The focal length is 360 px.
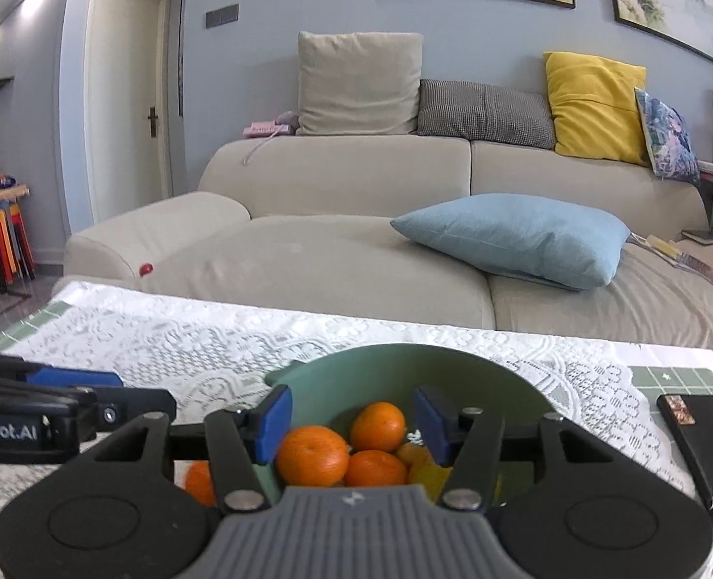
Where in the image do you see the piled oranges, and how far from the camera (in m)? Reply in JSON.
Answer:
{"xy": [311, 455], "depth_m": 0.214}

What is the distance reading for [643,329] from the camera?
0.485 metres

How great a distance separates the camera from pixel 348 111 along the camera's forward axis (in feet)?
3.971

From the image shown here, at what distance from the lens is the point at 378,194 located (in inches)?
46.48

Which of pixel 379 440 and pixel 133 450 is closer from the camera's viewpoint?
pixel 133 450

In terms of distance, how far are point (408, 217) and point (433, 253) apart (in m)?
0.092

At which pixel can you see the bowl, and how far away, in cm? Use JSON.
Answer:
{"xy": [410, 363], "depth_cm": 29.1}

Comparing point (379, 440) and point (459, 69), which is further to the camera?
point (459, 69)

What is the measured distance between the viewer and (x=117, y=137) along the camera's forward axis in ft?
6.986

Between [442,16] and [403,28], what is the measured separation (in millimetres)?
163

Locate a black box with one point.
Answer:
(707, 442)

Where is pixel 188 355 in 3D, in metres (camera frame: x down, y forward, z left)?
(0.081, 0.424, 0.210)

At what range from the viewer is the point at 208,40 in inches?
51.55

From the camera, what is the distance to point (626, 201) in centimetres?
99.9

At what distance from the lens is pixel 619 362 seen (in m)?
0.392

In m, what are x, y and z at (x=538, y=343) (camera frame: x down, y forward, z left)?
(0.070, 0.445, -0.240)

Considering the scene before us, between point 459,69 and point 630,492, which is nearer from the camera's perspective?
point 630,492

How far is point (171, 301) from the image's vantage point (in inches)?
22.61

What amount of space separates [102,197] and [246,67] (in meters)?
1.547

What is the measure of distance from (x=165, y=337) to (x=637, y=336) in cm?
72.4
